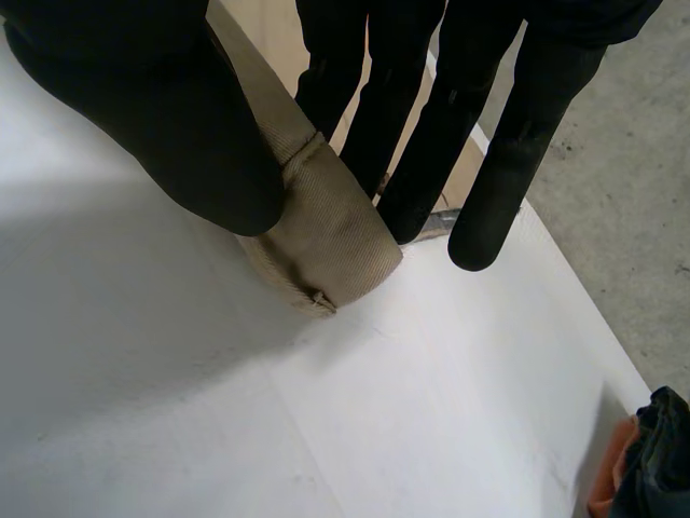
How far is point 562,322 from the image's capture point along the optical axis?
427mm

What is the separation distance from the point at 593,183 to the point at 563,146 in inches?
2.50

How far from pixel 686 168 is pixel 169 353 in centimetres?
60.5

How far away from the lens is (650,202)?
0.53 metres

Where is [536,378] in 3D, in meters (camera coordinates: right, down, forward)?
(0.145, 0.091, 0.314)

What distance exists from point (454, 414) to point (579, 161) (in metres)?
0.47

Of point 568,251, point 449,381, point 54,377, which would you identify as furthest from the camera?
point 568,251

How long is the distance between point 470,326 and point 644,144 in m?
0.41

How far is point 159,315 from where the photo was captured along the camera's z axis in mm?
147

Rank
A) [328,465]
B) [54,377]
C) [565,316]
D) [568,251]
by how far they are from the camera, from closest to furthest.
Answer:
[54,377] → [328,465] → [565,316] → [568,251]

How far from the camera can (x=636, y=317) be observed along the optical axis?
55.9 centimetres

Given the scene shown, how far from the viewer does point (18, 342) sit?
11.8 centimetres

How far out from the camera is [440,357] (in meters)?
0.24

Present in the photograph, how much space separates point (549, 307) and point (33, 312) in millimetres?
424

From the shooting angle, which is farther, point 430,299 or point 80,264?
point 430,299

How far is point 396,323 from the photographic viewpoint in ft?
0.77

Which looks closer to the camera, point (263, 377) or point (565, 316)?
point (263, 377)

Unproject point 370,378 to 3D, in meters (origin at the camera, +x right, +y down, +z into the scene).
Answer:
(0.014, 0.057, 0.198)

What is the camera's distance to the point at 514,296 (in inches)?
14.79

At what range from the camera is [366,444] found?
0.18 m

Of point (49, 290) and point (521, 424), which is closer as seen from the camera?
point (49, 290)

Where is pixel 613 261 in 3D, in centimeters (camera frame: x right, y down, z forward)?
(36.3, 0.8, 56.1)

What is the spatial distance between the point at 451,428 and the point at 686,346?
0.50 m
